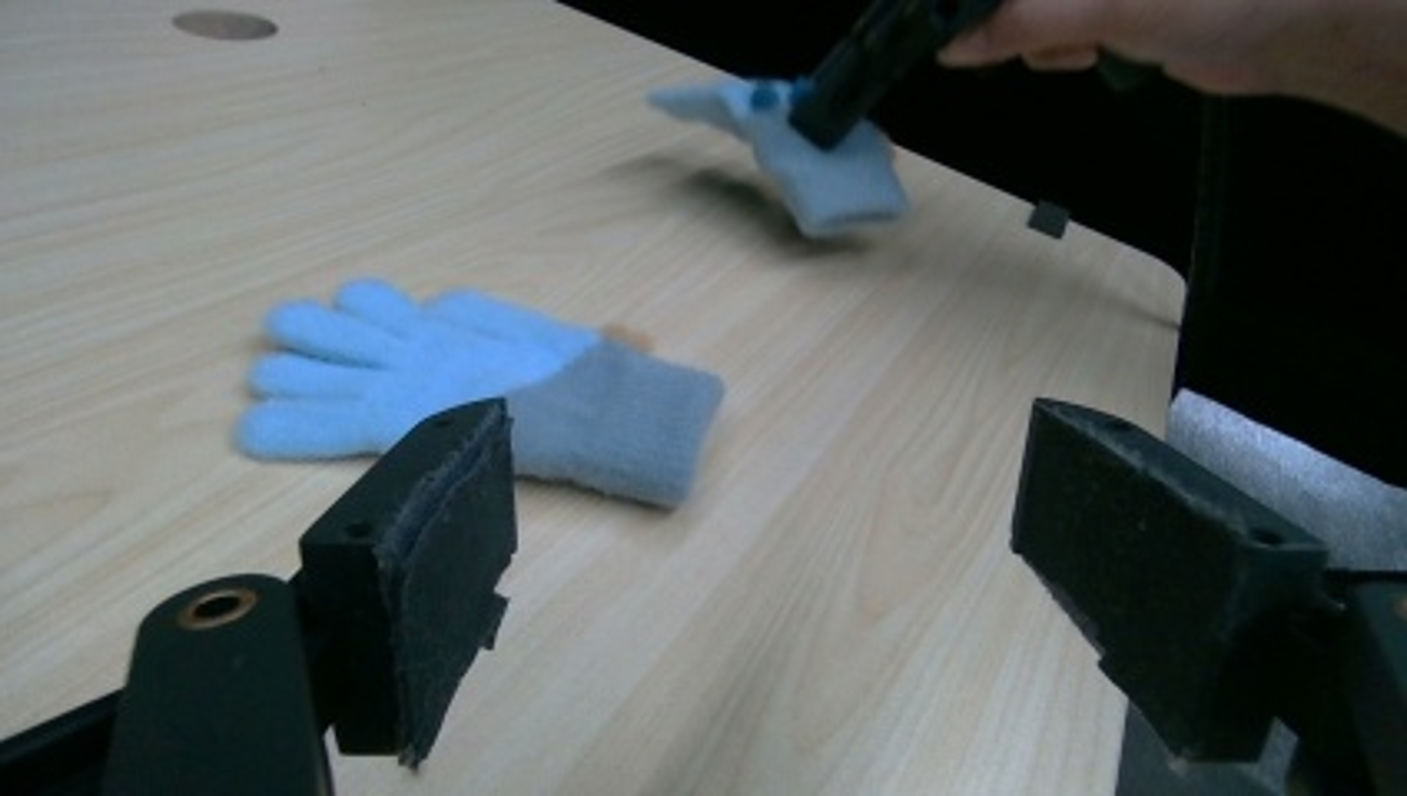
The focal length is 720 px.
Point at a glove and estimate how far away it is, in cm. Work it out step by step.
Position in the image: (389, 359)
Edges: (258, 362), (713, 416)
Apparent size = √((713 - 258)² + (416 - 362)²) = 458 px
True size ≈ 13.4 cm
Distance from the camera = focal length × true size / apparent size = 720 × 13.4 / 458 = 21.1 cm
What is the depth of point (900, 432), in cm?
25.5
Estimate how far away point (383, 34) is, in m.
0.428
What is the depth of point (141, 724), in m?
0.050
